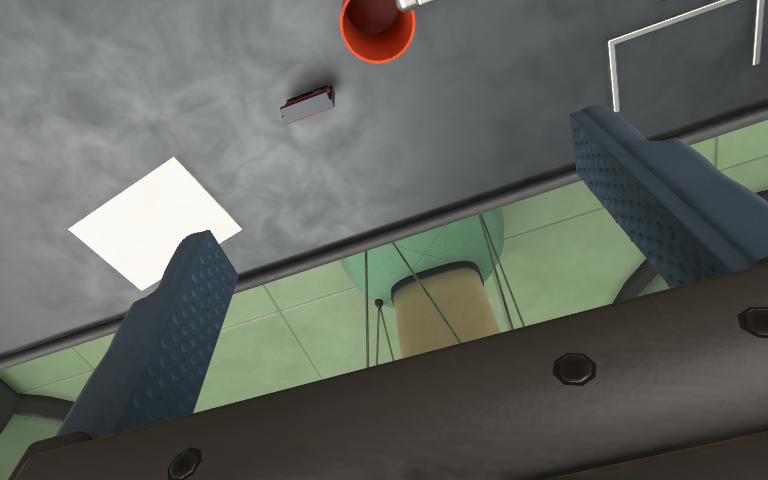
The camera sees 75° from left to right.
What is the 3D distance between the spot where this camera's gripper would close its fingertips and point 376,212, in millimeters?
541

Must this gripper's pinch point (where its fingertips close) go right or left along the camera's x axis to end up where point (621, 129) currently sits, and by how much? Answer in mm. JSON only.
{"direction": "right", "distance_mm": 56}

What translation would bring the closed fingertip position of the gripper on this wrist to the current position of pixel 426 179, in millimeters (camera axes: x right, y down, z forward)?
(55, -69, 518)

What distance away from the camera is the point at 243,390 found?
2095 millimetres

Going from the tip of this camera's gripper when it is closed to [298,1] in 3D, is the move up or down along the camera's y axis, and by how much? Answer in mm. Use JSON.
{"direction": "up", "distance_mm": 248}

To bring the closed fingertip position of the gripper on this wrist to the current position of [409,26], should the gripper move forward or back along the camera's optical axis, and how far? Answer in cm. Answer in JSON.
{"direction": "forward", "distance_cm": 31.5}

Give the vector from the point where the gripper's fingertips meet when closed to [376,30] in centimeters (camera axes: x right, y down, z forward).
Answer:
(-1.0, -22.2, 40.3)

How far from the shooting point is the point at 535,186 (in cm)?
68.5

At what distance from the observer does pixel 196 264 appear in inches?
5.56

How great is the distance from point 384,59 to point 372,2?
11.5 cm

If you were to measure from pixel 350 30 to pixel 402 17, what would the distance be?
0.055 m

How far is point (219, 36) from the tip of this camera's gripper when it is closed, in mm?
493

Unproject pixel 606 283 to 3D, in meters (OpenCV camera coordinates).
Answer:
(0.853, 0.167, 1.911)

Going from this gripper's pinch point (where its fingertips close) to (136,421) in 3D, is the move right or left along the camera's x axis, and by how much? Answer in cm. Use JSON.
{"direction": "left", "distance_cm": 5.1}

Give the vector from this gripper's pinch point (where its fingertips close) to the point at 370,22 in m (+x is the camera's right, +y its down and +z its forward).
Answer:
(-0.017, -0.228, 0.398)

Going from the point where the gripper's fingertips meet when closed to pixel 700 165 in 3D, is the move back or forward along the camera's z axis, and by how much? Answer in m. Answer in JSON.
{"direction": "back", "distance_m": 0.052}

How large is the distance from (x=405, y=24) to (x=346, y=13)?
89 millimetres

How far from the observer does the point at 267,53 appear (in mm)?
569

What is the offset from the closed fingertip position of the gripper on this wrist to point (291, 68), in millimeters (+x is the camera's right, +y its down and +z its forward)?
(-109, -188, 427)

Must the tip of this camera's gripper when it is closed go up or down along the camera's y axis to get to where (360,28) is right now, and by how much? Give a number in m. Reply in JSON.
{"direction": "up", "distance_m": 0.223}
